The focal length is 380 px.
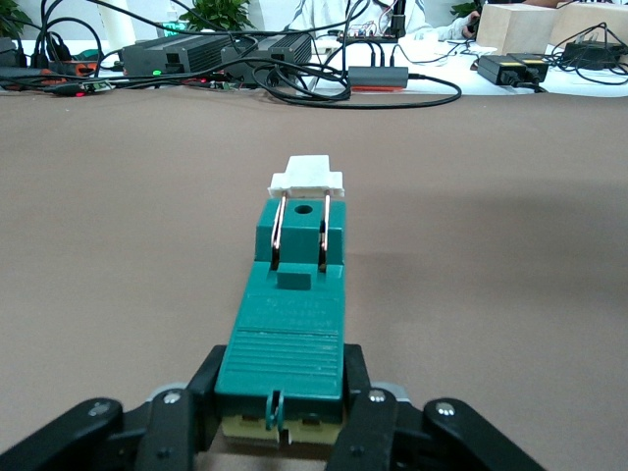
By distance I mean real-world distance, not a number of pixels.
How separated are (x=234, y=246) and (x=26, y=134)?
0.36 metres

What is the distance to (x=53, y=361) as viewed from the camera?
174 mm

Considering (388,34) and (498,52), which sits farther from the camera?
(388,34)

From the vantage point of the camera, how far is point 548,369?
0.546 ft

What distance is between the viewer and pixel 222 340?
18.3 cm

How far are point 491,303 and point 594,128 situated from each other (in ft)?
1.16

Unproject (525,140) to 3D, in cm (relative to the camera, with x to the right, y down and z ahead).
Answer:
(21.9, -10.4, 39.6)

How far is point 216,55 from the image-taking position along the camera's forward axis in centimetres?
69.8

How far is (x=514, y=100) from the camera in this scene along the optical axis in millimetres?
526

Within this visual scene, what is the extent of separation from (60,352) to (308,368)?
4.97 inches

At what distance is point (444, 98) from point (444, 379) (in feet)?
1.54

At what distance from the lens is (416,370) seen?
6.59 inches

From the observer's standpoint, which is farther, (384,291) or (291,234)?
(384,291)

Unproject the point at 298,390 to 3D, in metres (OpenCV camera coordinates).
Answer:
(-0.006, 0.050, 0.126)

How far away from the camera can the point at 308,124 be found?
0.45m

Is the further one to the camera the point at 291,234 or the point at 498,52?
the point at 498,52

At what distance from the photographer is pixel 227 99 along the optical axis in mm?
549

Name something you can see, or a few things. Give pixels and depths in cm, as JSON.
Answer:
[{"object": "load switch", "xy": [295, 295], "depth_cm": 16.1}]
